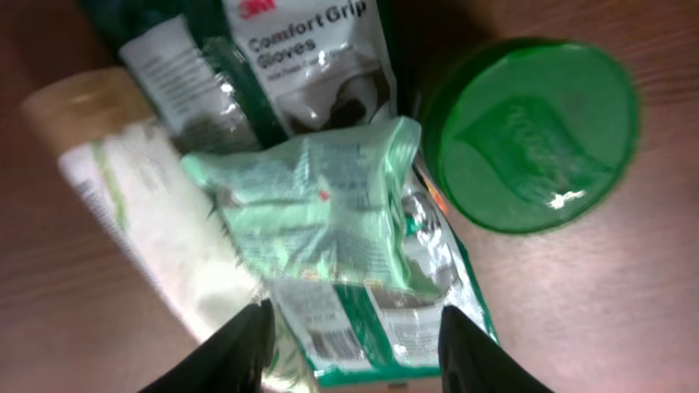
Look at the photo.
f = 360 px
How much higher or lower than the tool line is the gold cap located at (83, 108), as seen by the wrist camera in cm? Answer: 4.2 up
Left/right offset of the gold cap located at (83, 108) with respect to the end effector in cm? Answer: 11.4 to the left
Along the line the hand is pointing, how far ahead of the fingertips does the gold cap located at (83, 108) lie in cm? Digits only. Answer: 8.1
